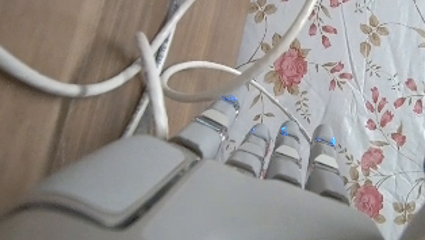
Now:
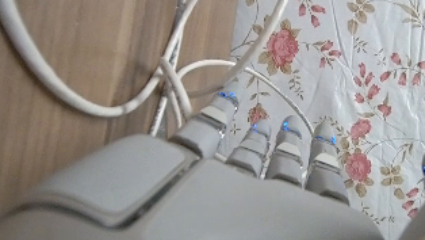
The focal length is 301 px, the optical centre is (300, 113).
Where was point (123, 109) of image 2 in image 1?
[83, 89]
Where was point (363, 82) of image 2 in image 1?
[375, 107]
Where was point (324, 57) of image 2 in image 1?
[334, 79]
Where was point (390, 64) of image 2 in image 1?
[405, 90]
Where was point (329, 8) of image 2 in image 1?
[341, 29]
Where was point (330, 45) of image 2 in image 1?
[341, 67]
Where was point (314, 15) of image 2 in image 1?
[325, 35]
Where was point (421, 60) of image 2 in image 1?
out of view
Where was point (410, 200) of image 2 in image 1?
out of view
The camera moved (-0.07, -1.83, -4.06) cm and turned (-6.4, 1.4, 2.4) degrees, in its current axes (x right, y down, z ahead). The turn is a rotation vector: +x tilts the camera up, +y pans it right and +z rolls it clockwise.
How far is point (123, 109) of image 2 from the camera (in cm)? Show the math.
Match in image 1: (83, 89)
Lens distortion: small
With the camera's turn undone = (83, 89) rotated by (6.4, -1.4, -2.4) degrees = (67, 64)
Parallax in x = 67 - 123 = -56 px
Pixels from centre = 67 - 300 = -233 px
Depth = (focal length * move right - pixels from centre * move ahead) / parallax = (301 * (-0.07) - (-233) * (-4.06)) / (-56) = (-21.07 - 945.98) / (-56) = -967.05 / (-56) = 17.3 cm
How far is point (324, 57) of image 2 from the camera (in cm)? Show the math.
Match in image 1: (334, 79)
Lens distortion: small, but non-square pixels can throw off triangulation
Depth ~ 54.6 cm
